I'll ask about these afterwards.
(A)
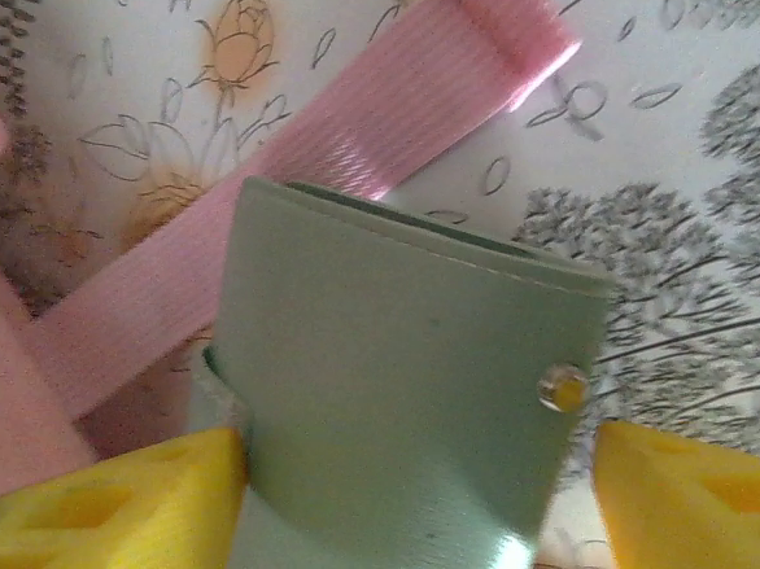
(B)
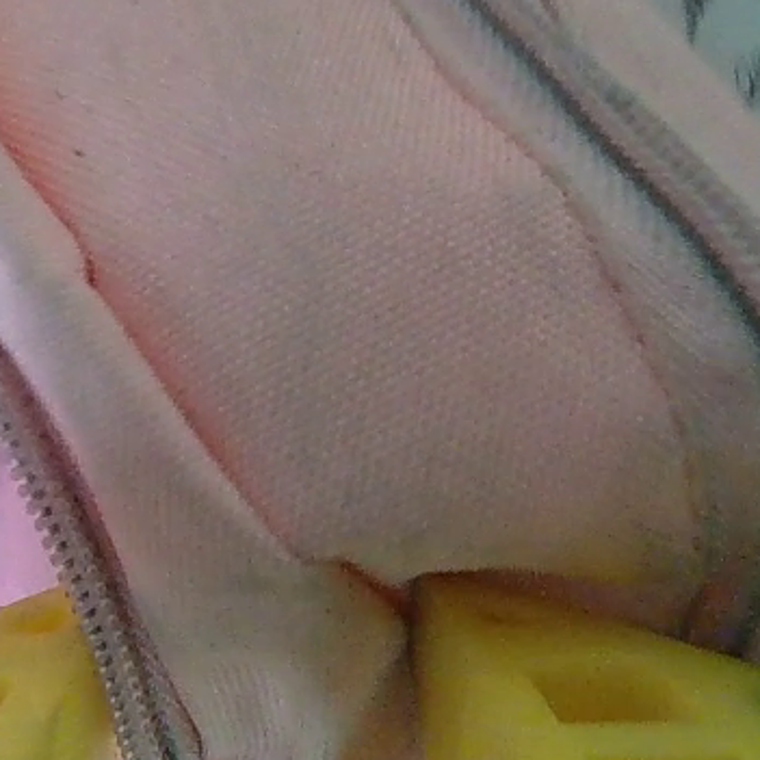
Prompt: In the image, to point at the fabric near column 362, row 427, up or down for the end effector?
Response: up

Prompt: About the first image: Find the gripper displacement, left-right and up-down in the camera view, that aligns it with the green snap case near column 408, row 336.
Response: 0.2 cm left / 3.3 cm up

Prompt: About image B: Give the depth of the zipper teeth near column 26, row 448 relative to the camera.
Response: 7.5 cm

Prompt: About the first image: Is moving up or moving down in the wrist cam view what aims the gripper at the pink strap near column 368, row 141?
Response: up

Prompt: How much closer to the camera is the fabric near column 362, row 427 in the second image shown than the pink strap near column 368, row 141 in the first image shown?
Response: 2.9 cm

